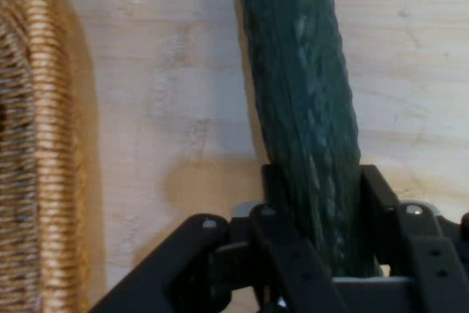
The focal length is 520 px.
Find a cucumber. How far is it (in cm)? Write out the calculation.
Location: (303, 96)
Edges: (255, 93), (346, 79)
Size in pixels = sqrt((346 - 255)^2 + (93 - 79)^2) = 92 px
Physical size ≈ 3.1 cm
Depth = focal length * physical size / size in pixels = 520 * 3.1 / 92 = 17.5 cm
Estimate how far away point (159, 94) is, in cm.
24.8
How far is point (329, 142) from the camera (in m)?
0.161
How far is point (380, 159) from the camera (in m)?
0.224
